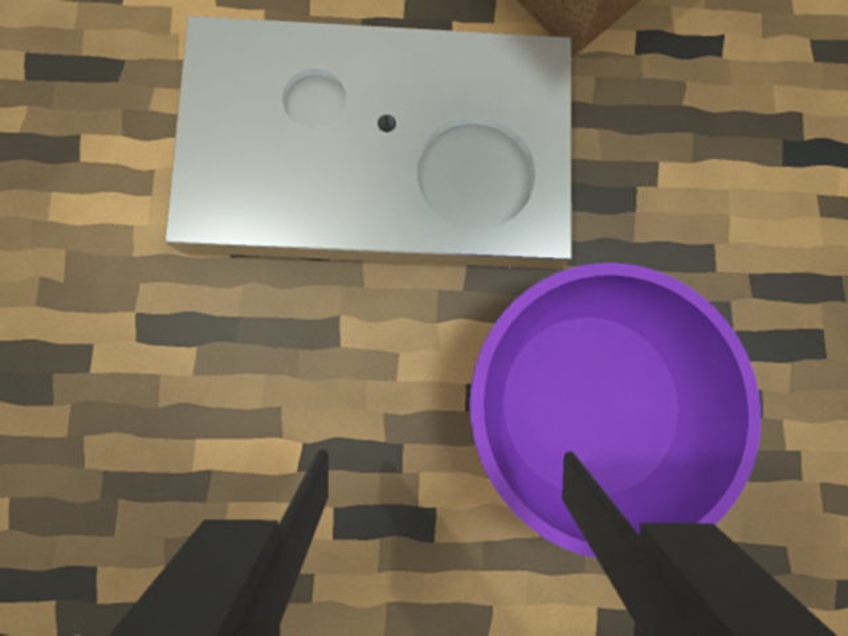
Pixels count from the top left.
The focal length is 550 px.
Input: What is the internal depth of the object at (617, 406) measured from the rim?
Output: 2.4 centimeters
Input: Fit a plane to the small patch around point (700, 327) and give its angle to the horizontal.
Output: 80°
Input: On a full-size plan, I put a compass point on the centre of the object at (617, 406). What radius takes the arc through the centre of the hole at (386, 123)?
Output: 12.3 centimeters
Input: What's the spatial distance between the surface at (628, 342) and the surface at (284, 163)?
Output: 13.8 centimeters
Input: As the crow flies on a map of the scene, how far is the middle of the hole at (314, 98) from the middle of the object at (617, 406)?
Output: 14.7 centimeters
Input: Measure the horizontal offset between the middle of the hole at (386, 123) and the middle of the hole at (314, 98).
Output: 2.8 centimeters
